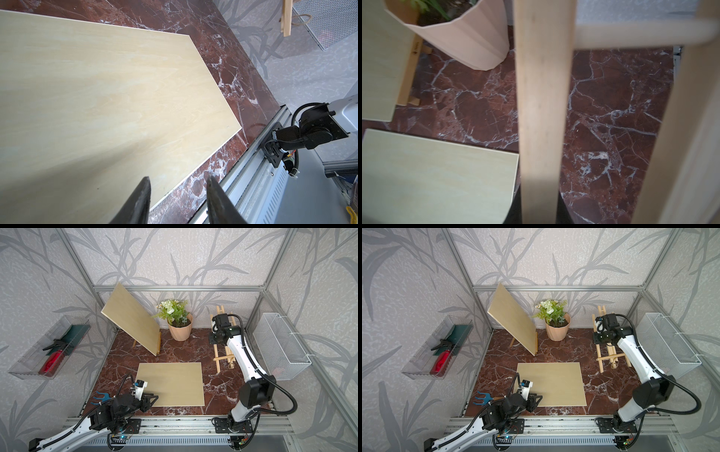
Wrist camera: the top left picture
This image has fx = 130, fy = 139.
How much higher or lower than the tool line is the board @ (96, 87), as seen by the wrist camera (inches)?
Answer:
up 1.3
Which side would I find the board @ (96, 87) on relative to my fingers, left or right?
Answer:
left
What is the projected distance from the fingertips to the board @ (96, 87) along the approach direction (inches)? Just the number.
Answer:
4.6
